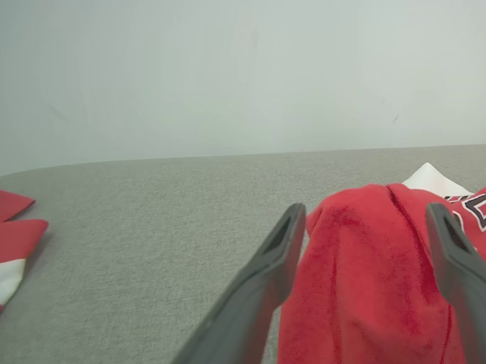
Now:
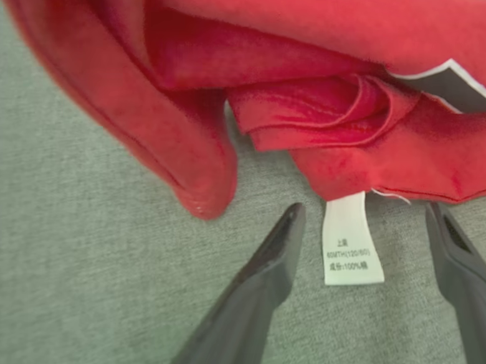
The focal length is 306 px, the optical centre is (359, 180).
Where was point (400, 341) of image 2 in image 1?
out of view
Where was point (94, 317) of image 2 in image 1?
out of view
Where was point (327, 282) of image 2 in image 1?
out of view
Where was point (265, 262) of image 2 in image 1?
on the gripper
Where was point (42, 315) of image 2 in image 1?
out of view
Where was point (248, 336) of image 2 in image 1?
on the gripper
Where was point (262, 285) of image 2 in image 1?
on the gripper
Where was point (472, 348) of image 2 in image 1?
on the gripper
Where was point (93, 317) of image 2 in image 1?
out of view
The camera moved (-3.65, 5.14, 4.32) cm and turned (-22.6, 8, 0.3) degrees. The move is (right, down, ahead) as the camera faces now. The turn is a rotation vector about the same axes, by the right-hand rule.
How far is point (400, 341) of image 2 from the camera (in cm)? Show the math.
In image 1: out of view, so can't triangulate
Estimated depth ≈ 10.2 cm
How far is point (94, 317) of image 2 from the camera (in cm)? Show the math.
In image 1: out of view, so can't triangulate
Estimated depth ≈ 8.8 cm
